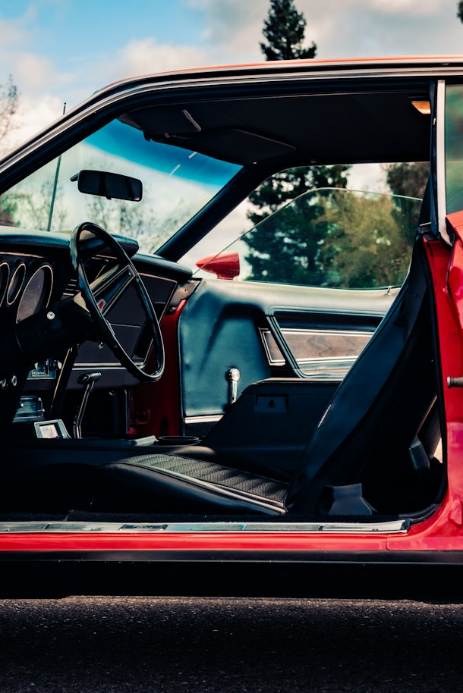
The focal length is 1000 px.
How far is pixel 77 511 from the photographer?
8.63ft

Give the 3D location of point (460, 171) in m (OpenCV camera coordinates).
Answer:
(0.57, -0.44, 2.48)

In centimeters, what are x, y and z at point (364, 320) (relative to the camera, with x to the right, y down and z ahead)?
(55, -11, 414)

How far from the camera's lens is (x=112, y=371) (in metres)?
3.69

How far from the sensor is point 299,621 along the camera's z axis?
3385mm

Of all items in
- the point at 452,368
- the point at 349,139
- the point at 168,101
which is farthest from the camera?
the point at 349,139

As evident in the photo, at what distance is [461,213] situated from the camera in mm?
2422

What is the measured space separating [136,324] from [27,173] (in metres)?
1.18

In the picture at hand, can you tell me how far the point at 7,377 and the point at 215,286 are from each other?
4.09 feet

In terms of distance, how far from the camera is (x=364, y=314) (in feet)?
13.5

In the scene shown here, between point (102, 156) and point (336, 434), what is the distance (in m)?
1.23

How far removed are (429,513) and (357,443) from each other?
14.1 inches

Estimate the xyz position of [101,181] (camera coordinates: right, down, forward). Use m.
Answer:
(-0.43, -0.55, 3.28)

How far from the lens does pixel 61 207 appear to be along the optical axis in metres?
3.16

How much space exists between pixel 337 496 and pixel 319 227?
135 centimetres

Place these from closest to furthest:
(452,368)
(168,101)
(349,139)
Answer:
(452,368) < (168,101) < (349,139)

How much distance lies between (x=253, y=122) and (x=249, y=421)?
1062mm

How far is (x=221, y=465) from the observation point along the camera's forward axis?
333 cm

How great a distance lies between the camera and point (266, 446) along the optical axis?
3.54m

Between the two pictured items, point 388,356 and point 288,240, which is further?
point 288,240

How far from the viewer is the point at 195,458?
334 cm

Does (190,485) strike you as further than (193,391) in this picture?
No

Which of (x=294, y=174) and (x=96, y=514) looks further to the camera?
(x=294, y=174)
